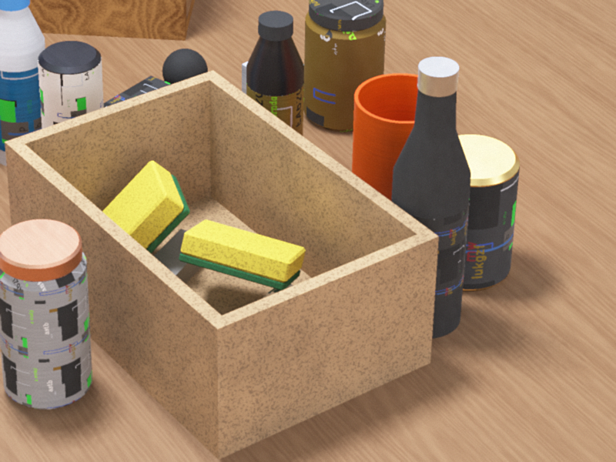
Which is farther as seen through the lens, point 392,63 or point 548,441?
point 392,63

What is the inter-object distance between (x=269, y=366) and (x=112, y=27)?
627 mm

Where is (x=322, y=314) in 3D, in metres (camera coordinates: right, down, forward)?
(0.010, 0.061, 1.515)

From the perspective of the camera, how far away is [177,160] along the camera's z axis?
5.774 feet

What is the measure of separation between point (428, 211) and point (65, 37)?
0.59 metres

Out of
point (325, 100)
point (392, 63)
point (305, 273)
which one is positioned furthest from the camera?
point (392, 63)

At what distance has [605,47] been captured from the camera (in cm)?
204.1

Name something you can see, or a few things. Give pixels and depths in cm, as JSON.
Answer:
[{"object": "bottle", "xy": [437, 183], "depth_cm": 156.7}]

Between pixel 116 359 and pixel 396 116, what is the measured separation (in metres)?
0.35

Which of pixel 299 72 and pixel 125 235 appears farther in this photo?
pixel 299 72

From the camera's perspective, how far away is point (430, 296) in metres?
1.58

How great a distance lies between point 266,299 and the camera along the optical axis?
4.868 ft

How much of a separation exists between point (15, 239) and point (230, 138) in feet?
0.93

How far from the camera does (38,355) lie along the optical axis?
1529 millimetres

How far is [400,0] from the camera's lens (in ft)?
6.93

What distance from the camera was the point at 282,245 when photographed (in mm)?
1646

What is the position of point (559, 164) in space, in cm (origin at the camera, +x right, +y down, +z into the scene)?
(22.5, -6.0, 186.3)

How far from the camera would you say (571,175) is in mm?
1847
